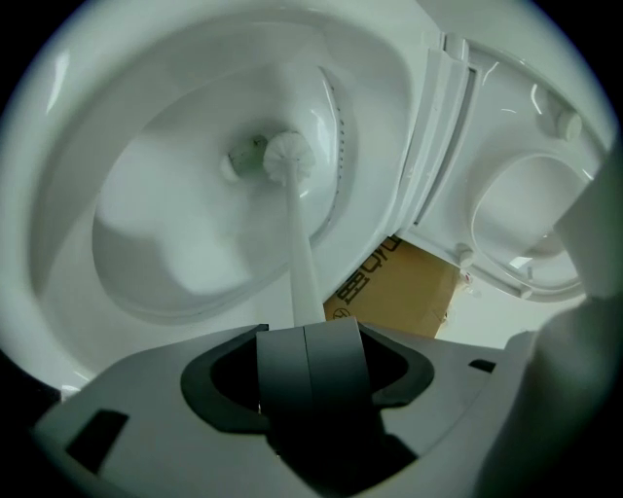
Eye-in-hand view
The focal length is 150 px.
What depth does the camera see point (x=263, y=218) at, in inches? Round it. That's 11 in.
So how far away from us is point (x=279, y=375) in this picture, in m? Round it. Roughly 0.06 m from the viewpoint.
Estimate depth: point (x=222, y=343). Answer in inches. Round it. That's 3 in.
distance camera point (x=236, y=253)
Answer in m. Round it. The camera is 0.26 m from point (x=236, y=253).
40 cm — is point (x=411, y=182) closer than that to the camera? Yep.
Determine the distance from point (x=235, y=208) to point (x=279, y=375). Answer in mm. About 291 mm, straight-line.
